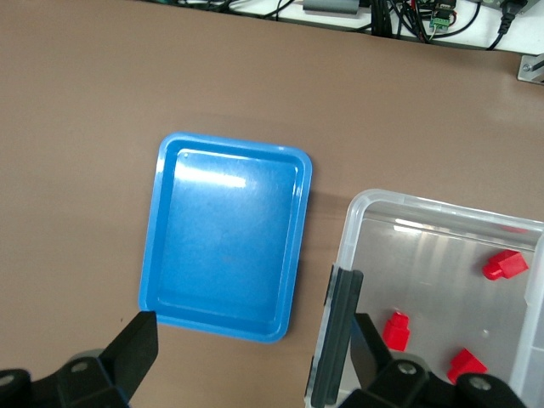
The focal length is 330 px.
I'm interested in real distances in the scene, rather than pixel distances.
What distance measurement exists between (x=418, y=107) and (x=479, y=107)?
0.101 m

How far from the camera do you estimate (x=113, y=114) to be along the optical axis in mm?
592

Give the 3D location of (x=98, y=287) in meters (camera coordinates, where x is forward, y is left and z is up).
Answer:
(0.603, 0.325, -0.148)

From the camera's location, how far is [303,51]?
0.567 metres

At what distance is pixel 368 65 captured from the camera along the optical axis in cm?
56.0

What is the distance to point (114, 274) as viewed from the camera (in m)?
0.600

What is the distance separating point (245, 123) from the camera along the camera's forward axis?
577mm

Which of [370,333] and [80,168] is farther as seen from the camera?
[80,168]

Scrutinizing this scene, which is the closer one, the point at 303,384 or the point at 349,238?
the point at 349,238

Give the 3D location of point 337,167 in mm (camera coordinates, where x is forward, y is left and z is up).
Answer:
(568, -107, 70)

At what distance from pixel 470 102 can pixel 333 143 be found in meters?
0.239

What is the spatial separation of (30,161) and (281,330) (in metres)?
0.551

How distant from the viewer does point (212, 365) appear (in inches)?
23.31

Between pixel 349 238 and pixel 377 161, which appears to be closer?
pixel 349 238

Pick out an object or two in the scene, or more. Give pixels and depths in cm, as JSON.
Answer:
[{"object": "red block", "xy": [397, 329], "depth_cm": 52.8}, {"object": "blue tray", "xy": [226, 238], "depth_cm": 58.4}]

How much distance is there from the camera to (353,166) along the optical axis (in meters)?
0.566

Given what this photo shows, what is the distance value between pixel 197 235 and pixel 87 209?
0.212 m

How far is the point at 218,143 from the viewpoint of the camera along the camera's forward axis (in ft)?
1.811
